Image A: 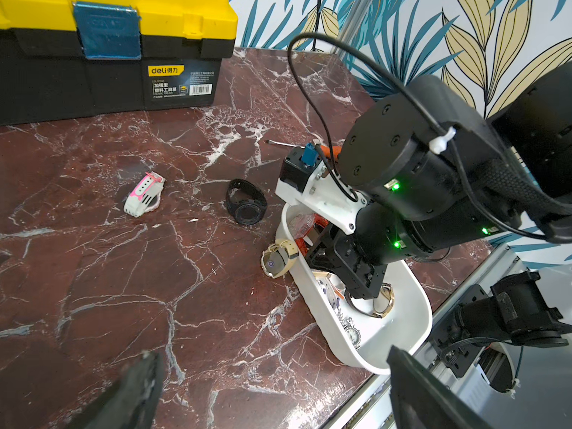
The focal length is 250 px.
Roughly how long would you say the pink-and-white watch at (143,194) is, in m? 0.063 meters.
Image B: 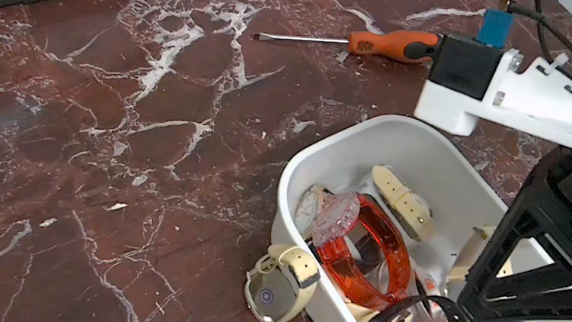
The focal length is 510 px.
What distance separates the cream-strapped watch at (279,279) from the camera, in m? 0.321 meters.
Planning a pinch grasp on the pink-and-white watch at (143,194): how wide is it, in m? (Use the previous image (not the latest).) 0.039 meters.
